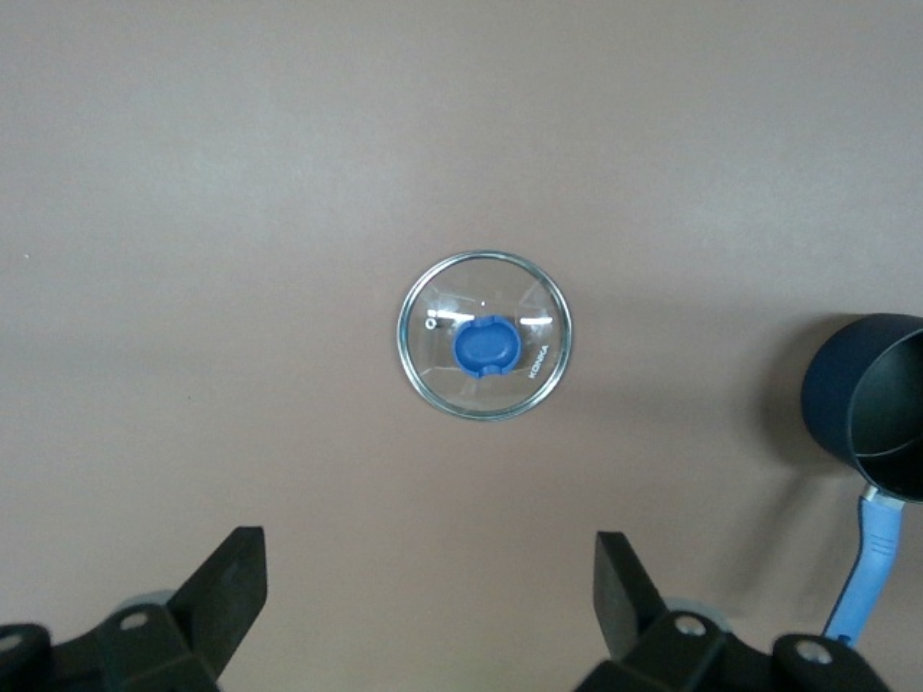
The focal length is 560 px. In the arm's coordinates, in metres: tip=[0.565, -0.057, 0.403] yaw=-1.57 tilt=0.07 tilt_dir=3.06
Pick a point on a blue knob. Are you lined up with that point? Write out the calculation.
Blue knob: at (488, 345)
Where the gripper would land: (457, 356)
Error right in the picture ≈ 0.028 m
Error up in the picture ≈ 0.010 m
Picture right, in the arm's axes = (cos(yaw), sin(yaw)) = (cos(-1.57), sin(-1.57)) = (0.001, -1.000)
Picture up, in the arm's axes = (-sin(yaw), cos(yaw)) = (1.000, 0.001)
Move = error right · picture right + error up · picture up = 0.028 · (0.001, -1.000) + 0.010 · (1.000, 0.001) = (0.010, -0.028) m
Target = tip + move = (0.565, -0.057) + (0.010, -0.028) = (0.575, -0.085) m
Distance to move = √(0.010² + (-0.028)²) = 0.030 m
Lined up (within 0.02 m)? 0.030 ≥ 0.02, so no
